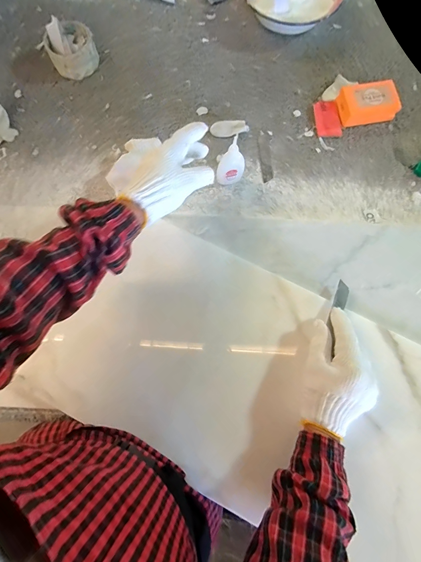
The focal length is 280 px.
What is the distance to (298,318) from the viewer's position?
400 mm

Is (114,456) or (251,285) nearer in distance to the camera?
(114,456)

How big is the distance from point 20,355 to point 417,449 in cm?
49.4

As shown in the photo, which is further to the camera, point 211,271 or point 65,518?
point 211,271

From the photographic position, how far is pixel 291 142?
504 mm

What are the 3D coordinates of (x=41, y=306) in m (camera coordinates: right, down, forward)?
(-0.163, 0.025, 0.273)

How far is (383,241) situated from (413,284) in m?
0.078

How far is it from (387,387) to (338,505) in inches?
6.56

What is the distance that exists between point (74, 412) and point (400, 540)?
0.444 m

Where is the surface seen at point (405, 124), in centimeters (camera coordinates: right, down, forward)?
(35.0, -28.0, 51.0)

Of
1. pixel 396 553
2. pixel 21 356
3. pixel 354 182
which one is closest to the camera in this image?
pixel 21 356

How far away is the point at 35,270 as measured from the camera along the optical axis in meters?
0.264

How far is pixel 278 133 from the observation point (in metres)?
0.509

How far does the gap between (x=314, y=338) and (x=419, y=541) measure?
27.8 cm

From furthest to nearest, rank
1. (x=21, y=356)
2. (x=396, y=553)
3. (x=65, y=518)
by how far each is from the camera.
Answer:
(x=396, y=553) > (x=21, y=356) > (x=65, y=518)

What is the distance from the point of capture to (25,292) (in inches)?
10.20

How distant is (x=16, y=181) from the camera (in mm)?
484

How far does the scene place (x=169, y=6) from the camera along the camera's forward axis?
22.27 inches

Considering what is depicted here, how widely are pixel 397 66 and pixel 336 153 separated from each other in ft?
0.775

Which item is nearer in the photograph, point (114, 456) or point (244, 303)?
point (114, 456)

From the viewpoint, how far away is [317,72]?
538 millimetres

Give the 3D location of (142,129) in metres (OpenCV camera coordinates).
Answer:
(-0.121, -0.271, 0.507)

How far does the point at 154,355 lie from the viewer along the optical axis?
40.5cm
